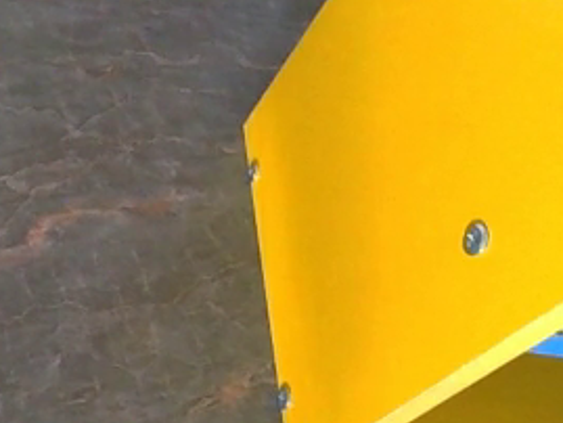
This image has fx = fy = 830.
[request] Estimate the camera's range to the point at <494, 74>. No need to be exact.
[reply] About 29 centimetres from the camera.
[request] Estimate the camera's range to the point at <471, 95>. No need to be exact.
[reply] About 29 centimetres from the camera.
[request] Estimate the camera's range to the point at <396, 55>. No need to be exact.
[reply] About 34 centimetres from the camera.
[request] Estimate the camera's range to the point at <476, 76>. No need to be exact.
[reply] About 30 centimetres from the camera.
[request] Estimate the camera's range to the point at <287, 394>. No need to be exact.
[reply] About 37 centimetres from the camera.
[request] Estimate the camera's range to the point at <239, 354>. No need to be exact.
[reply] About 38 centimetres from the camera.
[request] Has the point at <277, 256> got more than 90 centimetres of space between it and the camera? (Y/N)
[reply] N
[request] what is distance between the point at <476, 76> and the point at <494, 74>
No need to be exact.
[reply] Best guess: 1 centimetre.
